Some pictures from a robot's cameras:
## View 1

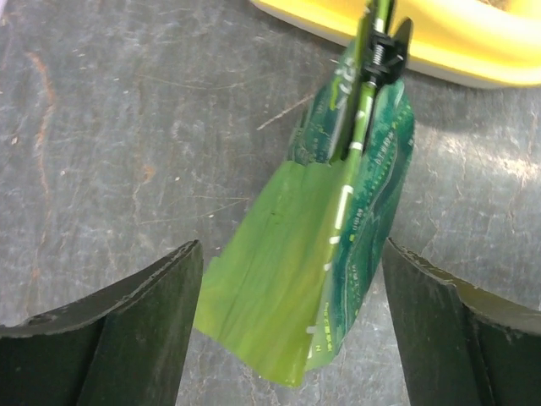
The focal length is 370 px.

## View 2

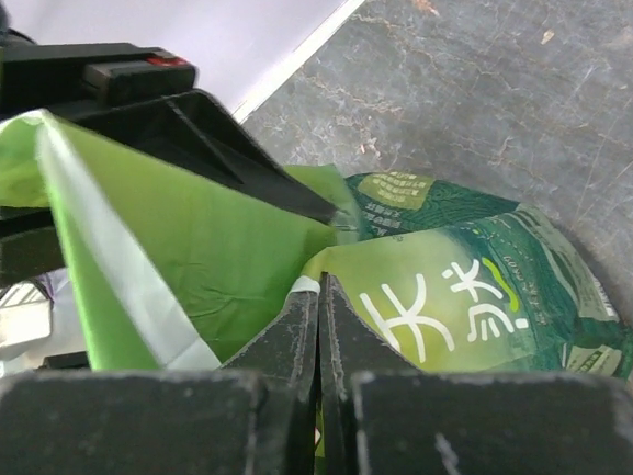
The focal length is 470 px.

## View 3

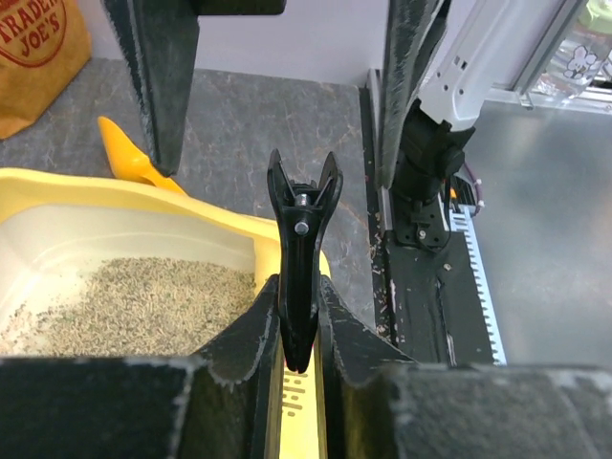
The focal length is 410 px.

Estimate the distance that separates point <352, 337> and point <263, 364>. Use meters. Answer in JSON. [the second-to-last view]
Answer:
{"estimate_m": 0.020}
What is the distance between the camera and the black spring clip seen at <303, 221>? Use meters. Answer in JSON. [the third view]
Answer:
{"estimate_m": 0.127}
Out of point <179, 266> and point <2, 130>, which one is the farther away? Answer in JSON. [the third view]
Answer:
{"estimate": "point <2, 130>"}
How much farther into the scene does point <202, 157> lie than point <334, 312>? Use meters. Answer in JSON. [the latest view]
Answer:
{"estimate_m": 0.508}
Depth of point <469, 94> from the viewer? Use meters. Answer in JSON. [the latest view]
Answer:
{"estimate_m": 0.447}
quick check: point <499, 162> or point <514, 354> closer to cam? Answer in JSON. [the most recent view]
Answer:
{"estimate": "point <514, 354>"}
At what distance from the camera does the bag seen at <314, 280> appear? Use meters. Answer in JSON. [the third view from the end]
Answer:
{"estimate_m": 0.168}
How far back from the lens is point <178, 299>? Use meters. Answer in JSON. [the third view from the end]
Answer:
{"estimate_m": 0.122}
